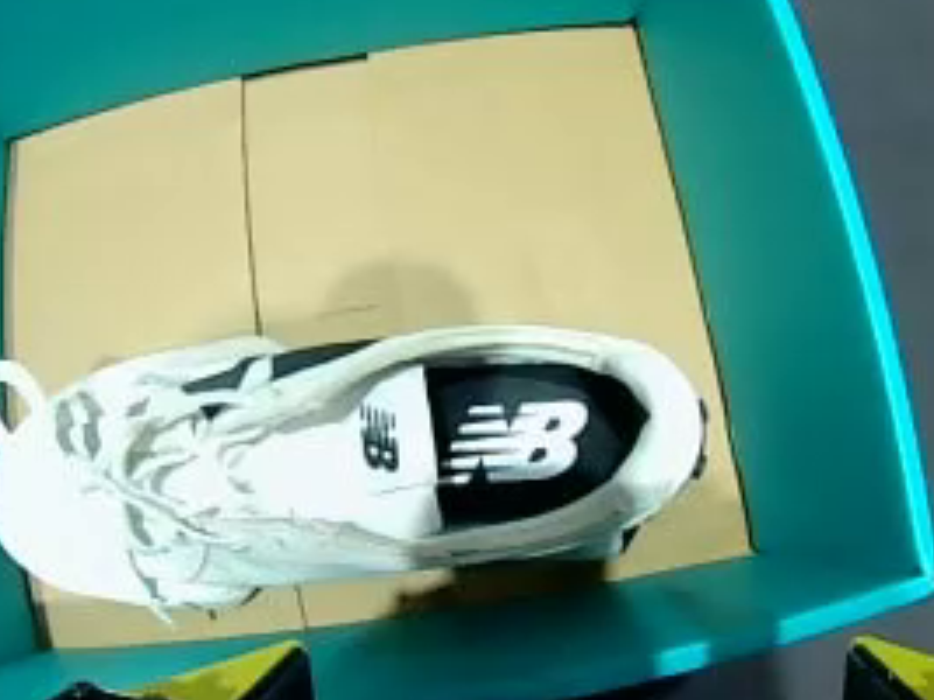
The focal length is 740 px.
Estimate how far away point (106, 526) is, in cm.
22.8
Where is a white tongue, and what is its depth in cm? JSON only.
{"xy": [365, 467], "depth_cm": 22.2}
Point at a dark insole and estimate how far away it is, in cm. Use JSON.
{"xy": [529, 439], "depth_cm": 28.0}
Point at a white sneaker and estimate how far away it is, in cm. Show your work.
Pixel: (218, 474)
Endpoints: (332, 349), (352, 576)
Apparent size = √((352 - 332)² + (576 - 349)²) = 228 px
True size ≈ 7.4 cm
Depth = focal length × true size / apparent size = 740 × 7.4 / 228 = 24.0 cm
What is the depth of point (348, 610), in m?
0.30
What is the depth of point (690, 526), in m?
0.34
